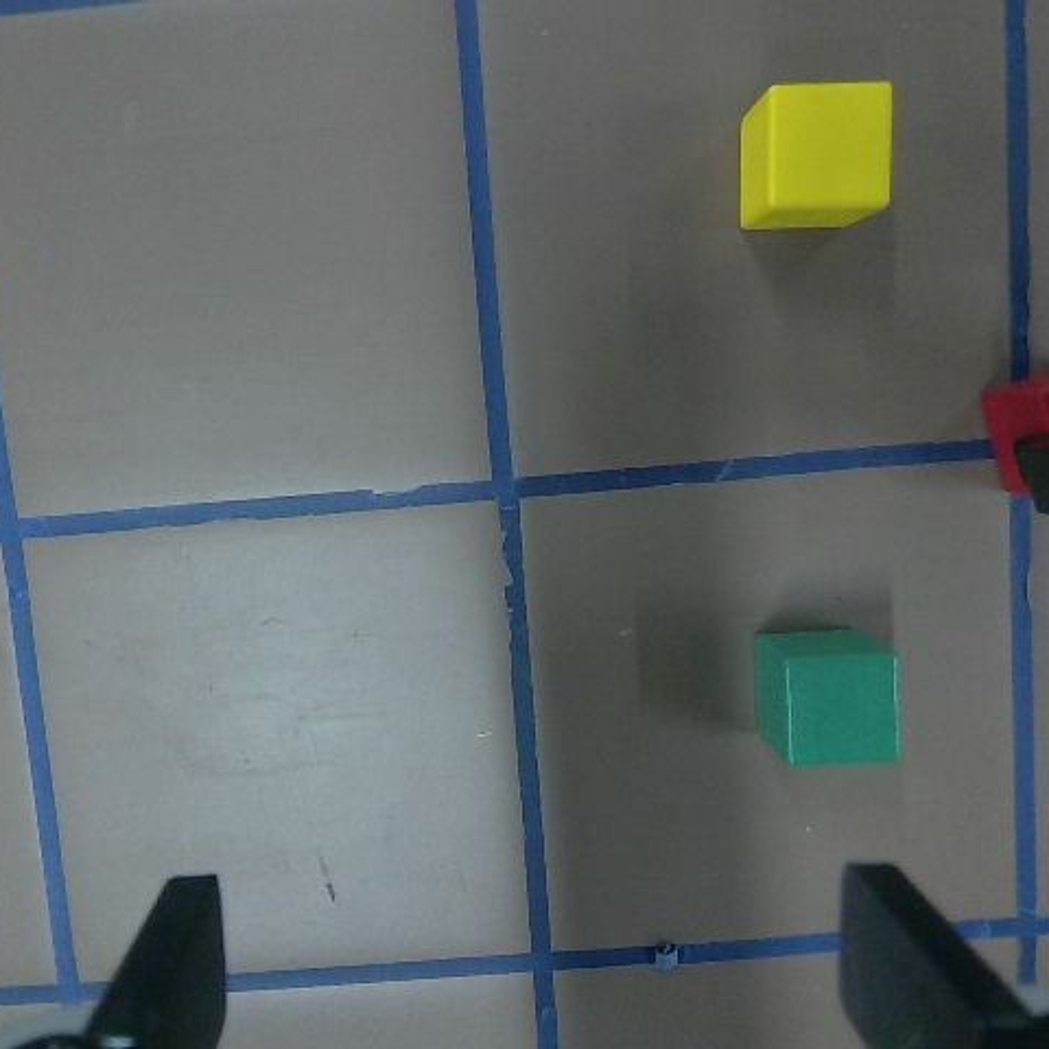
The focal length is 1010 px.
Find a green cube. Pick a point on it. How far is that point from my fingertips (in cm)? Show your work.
Where the fingertips would meet: at (523, 890), depth ≈ 16.0 cm
Green cube: at (831, 696), depth ≈ 44.4 cm
Forward = object depth - fingertip depth = 44.4 - 16.0 = 28.4 cm
Right of the fingertips ≈ 15.6 cm
Down from the fingertips ≈ 1.8 cm
Total distance = √(forward² + right² + down²) = √(28.4² + 15.6² + 1.8²) = 32.5 cm
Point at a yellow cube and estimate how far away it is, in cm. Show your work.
Location: (816, 154)
Edge pixels: (739, 156), (892, 156)
Span in the image = 892 - 739 = 153 px
True span ≈ 6.3 cm
Distance from the camera = focal length · true span / span in the image = 1010 · 6.3 / 153 = 41.6 cm
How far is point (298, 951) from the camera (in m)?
0.513
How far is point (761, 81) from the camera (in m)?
0.457
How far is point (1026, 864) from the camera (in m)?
0.499
